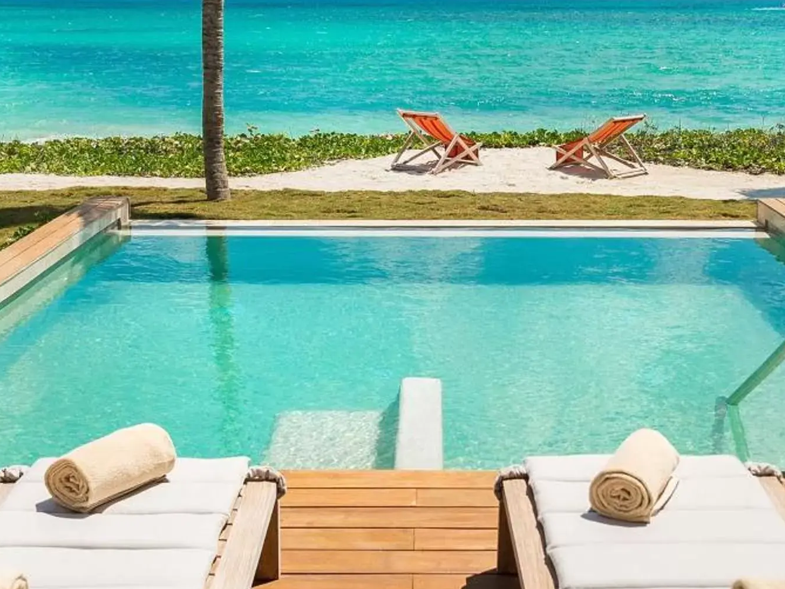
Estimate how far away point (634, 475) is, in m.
3.166
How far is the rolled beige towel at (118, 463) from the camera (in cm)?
324.8
